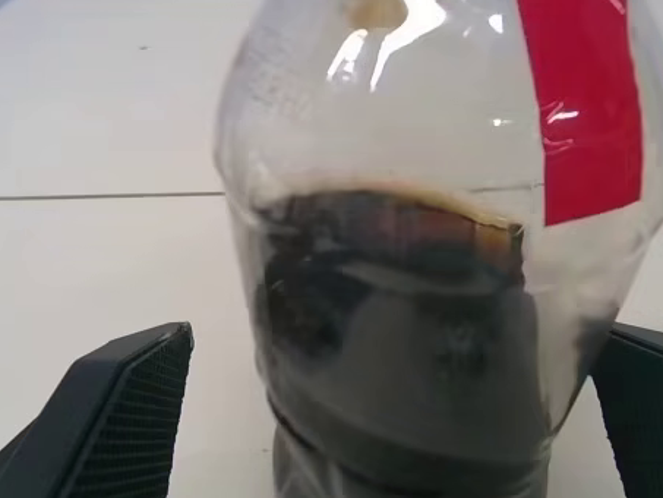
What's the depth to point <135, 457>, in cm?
7.3 cm
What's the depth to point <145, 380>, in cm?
7.9 cm
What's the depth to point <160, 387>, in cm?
8.4 cm
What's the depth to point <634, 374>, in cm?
8.2 cm
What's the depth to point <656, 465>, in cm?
7.6 cm
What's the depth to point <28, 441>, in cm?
6.2 cm
